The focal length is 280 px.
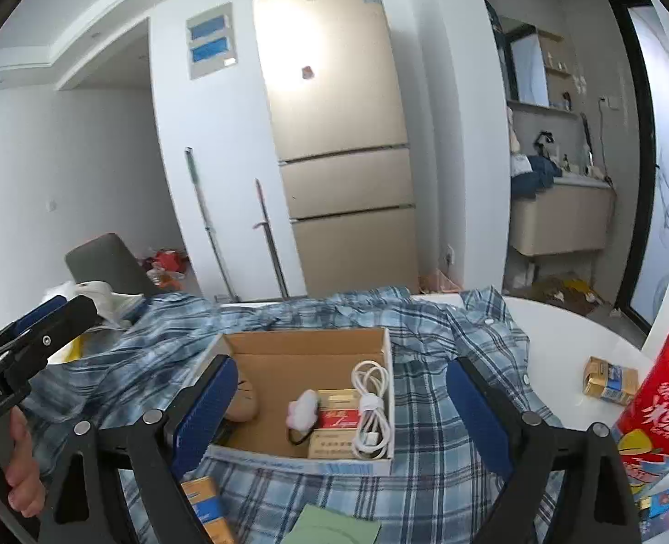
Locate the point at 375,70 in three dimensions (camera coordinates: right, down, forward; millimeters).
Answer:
(152, -772, 873)

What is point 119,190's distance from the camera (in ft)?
7.550

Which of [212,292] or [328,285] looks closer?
[328,285]

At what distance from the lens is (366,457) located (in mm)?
204

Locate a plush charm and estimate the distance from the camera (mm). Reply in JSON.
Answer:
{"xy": [303, 410], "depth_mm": 243}

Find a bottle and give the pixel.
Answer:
[662, 401]

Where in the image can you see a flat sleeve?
(327, 543)

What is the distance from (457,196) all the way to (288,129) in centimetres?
84.4

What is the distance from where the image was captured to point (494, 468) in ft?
0.190

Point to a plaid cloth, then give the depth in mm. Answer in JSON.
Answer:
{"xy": [432, 415], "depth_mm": 261}

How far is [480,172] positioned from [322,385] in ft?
3.822

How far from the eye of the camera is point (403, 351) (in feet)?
1.191

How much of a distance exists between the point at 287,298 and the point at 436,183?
110.7 cm

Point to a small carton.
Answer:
(205, 511)

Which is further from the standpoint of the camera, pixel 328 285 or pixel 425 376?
pixel 328 285

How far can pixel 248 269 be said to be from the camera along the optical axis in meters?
1.856

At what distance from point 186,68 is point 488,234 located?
2.020 meters

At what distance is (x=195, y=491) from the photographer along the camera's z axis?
18.2cm

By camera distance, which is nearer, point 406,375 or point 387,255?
point 406,375

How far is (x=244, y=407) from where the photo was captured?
27.4 cm

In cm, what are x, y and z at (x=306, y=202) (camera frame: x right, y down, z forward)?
(-11.6, -28.7, 113.3)

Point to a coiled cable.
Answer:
[371,410]

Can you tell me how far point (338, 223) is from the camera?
1.161 meters
